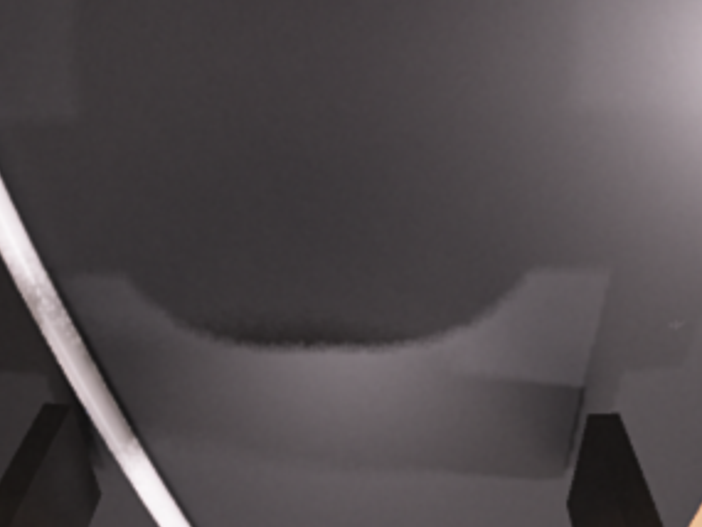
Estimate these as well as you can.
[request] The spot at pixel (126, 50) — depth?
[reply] Depth: 9.0 cm.
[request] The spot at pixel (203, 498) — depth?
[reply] Depth: 13.1 cm.
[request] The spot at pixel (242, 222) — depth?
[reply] Depth: 10.2 cm.
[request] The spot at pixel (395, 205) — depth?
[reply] Depth: 10.0 cm.
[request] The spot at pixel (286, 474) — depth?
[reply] Depth: 12.7 cm.
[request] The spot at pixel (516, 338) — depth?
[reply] Depth: 11.1 cm.
